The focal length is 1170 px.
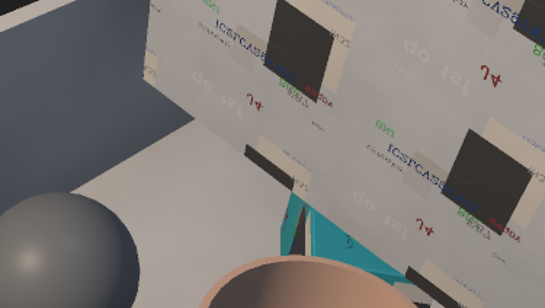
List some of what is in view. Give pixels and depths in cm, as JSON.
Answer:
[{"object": "ball", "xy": [57, 273], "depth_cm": 45.3}, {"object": "box", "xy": [448, 42], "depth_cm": 39.2}]

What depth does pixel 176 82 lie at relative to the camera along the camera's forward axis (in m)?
0.513

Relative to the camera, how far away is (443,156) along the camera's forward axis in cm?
42.5

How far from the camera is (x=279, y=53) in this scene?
17.89 inches

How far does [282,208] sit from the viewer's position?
1.973ft

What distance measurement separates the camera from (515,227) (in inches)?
16.60

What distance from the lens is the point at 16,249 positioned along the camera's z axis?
457 millimetres
